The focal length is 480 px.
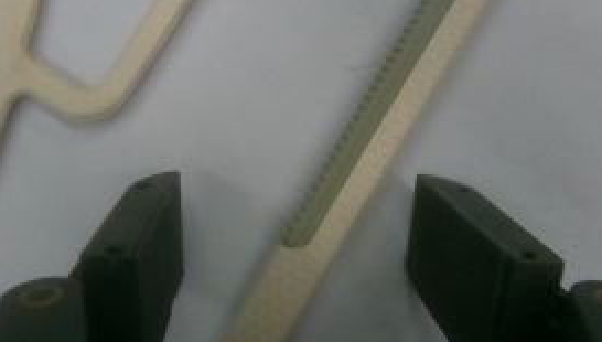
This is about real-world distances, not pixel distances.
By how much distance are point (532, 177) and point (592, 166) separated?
0.014 m

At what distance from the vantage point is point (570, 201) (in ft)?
0.369

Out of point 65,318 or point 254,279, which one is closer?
point 65,318

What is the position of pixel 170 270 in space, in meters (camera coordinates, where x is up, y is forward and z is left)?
(-0.017, 0.080, 0.022)

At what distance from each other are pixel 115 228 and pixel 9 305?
1.7 cm

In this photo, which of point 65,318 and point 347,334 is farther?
point 347,334

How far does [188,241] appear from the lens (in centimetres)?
10.4

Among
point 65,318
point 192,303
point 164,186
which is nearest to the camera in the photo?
point 65,318

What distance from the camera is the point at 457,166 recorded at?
11.1 centimetres

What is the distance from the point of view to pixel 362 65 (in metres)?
0.111

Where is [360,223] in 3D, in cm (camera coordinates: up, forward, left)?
(-1.2, 10.8, -1.3)

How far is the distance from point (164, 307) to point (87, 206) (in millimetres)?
40

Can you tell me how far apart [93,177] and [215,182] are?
0.027 metres

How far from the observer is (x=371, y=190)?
104mm

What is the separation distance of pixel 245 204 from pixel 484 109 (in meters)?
0.058

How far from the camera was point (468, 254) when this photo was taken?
7.6 cm

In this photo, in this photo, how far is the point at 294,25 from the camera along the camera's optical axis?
110 millimetres

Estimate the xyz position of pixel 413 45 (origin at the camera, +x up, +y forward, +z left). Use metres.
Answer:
(0.028, 0.108, -0.024)

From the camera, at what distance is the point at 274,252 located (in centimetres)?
10.5

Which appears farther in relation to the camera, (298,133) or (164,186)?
(298,133)

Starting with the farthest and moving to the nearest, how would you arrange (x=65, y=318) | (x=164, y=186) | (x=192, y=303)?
(x=192, y=303)
(x=164, y=186)
(x=65, y=318)

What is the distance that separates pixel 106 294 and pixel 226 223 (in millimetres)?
44

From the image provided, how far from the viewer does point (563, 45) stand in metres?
0.115
